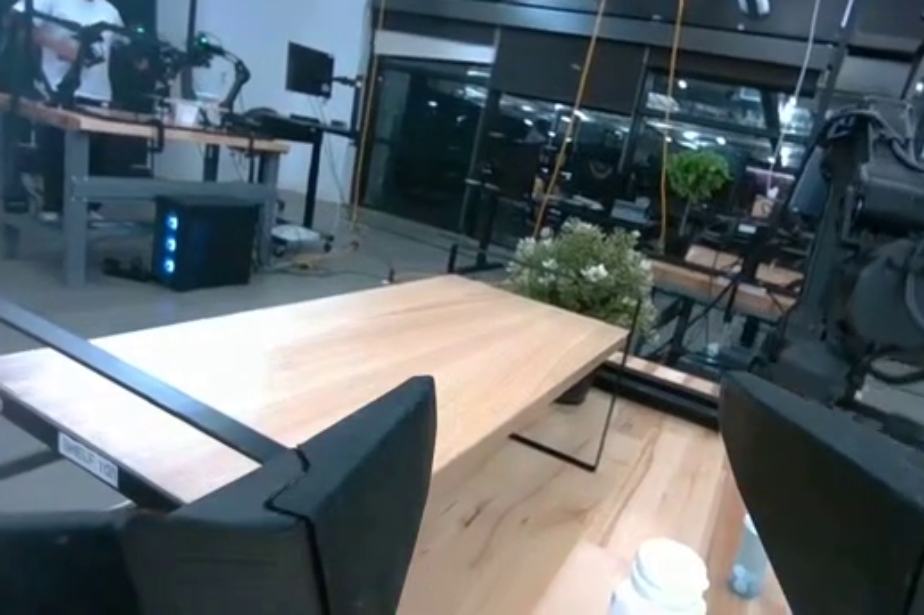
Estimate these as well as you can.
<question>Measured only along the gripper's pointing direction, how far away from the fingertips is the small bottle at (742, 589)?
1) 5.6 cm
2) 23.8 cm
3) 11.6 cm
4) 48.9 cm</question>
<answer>2) 23.8 cm</answer>
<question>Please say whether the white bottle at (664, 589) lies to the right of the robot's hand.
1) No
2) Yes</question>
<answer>2) Yes</answer>
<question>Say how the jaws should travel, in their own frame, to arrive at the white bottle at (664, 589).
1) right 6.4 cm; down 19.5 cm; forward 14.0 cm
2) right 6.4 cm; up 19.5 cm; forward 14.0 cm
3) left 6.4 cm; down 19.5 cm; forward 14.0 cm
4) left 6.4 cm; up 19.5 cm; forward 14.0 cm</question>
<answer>1) right 6.4 cm; down 19.5 cm; forward 14.0 cm</answer>
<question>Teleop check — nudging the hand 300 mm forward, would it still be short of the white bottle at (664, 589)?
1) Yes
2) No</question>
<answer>2) No</answer>
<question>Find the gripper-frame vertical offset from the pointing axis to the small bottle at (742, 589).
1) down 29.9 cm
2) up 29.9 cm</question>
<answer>1) down 29.9 cm</answer>
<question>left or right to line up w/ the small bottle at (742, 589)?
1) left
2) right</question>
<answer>2) right</answer>
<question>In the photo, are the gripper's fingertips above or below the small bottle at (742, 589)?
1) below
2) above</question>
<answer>2) above</answer>
